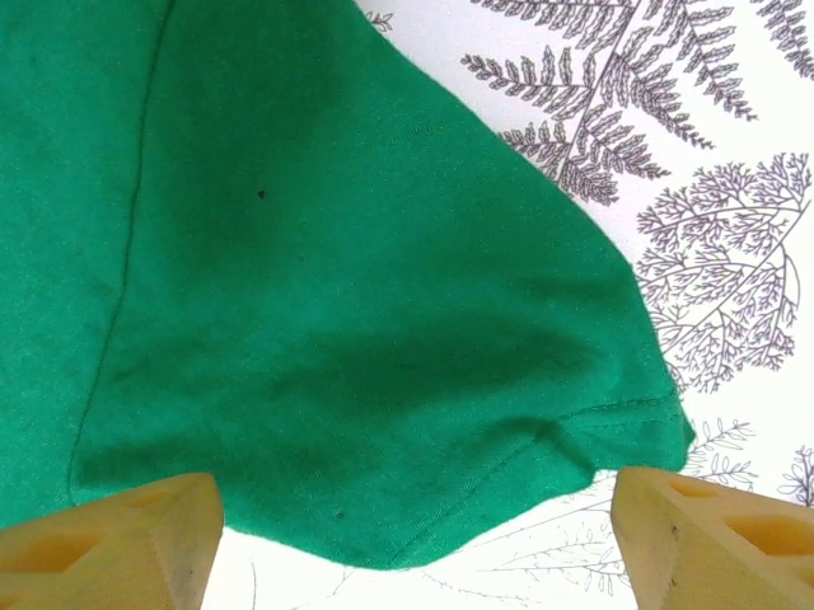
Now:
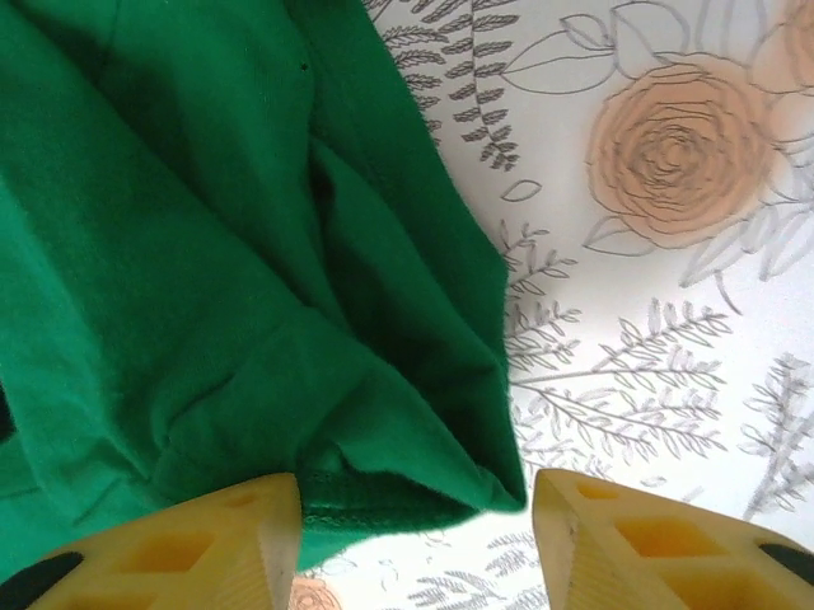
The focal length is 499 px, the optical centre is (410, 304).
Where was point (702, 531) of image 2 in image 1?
on the gripper
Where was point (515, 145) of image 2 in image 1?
out of view
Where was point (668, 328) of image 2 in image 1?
out of view
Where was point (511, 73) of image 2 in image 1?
out of view
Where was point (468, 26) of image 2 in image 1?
out of view
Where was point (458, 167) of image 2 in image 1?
out of view
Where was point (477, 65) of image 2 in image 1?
out of view
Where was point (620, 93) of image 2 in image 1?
out of view
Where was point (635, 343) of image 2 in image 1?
out of view
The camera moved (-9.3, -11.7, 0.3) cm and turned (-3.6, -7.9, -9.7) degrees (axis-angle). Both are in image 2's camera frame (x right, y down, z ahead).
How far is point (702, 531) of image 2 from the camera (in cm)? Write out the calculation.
Match in image 1: it moves with the camera, so can't triangulate
Depth: about 6.6 cm
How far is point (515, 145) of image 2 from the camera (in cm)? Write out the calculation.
Match in image 1: out of view, so can't triangulate
Depth: about 12.0 cm
